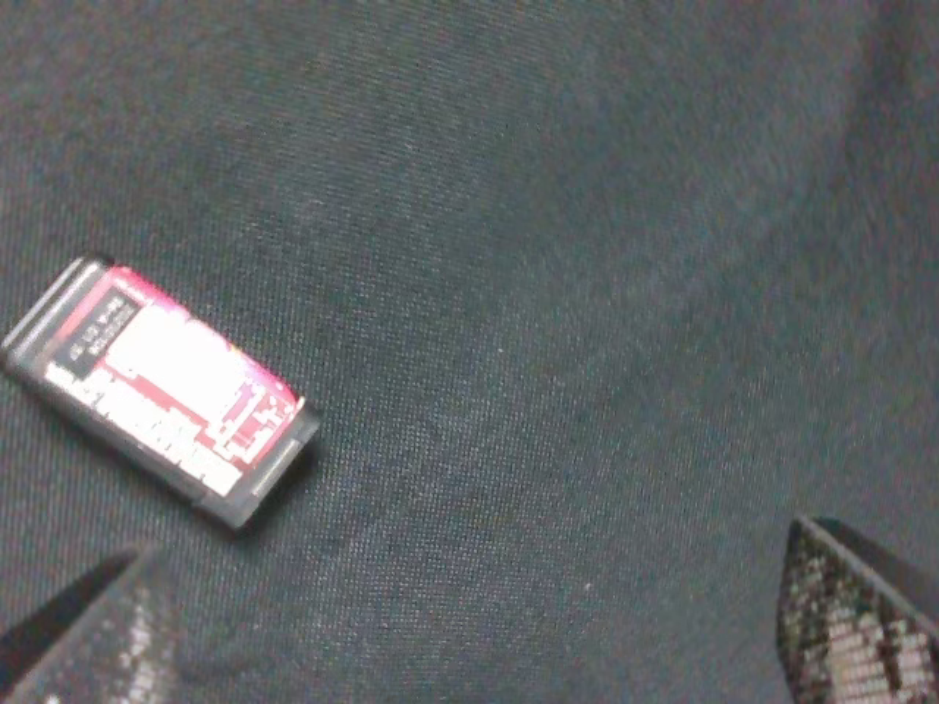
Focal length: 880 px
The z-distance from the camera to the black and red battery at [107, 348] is 23 cm.
